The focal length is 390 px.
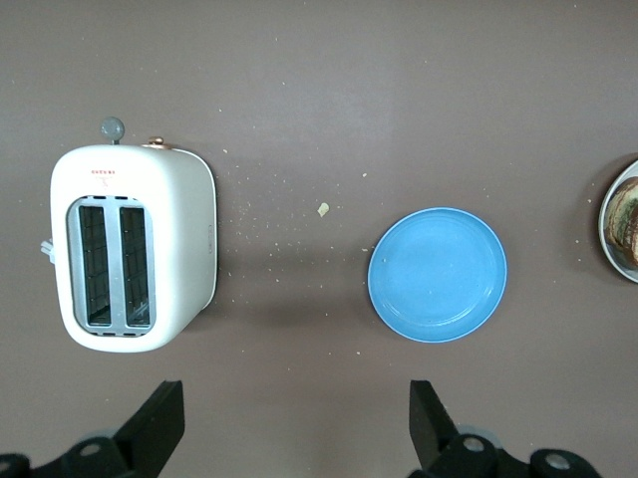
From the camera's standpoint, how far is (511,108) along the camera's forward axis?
1.732 feet

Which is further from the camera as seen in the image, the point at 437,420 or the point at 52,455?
the point at 52,455

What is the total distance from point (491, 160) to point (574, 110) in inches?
5.13

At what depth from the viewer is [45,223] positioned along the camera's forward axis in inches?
21.59

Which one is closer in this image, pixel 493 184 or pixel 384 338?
pixel 493 184

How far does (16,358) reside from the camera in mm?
584

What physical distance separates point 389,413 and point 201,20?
2.067 ft

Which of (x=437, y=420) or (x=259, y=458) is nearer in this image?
(x=437, y=420)

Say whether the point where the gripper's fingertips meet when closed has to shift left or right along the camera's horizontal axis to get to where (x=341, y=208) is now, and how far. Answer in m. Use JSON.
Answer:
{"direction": "right", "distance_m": 0.038}

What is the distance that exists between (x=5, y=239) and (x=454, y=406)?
71.7 centimetres

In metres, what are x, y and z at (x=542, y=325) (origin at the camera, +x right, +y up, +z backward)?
(0.336, -0.125, -0.584)

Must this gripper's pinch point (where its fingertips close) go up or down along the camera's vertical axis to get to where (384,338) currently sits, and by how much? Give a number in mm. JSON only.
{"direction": "down", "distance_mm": 82}

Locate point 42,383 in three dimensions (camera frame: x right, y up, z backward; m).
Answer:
(-0.433, -0.218, -0.592)

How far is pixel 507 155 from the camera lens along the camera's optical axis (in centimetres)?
53.9

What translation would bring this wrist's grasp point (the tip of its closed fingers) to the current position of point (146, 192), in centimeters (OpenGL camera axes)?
(-16.5, 11.3, -21.9)

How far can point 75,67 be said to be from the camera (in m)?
0.512

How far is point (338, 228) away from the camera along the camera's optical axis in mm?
555

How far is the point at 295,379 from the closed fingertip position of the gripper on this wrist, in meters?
0.458

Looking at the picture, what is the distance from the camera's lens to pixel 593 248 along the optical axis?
0.564m

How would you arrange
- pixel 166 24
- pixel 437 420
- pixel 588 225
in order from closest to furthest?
1. pixel 437 420
2. pixel 166 24
3. pixel 588 225

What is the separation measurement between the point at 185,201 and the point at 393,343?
1.192ft

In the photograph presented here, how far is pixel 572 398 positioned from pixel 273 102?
0.642 meters

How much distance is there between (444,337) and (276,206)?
0.310 m

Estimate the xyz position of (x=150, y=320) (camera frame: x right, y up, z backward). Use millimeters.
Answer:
(-184, -82, -410)

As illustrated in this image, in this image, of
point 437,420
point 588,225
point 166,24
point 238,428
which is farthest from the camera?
point 238,428

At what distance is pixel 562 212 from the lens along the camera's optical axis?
1.817 feet

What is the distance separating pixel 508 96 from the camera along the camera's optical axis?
0.525 meters
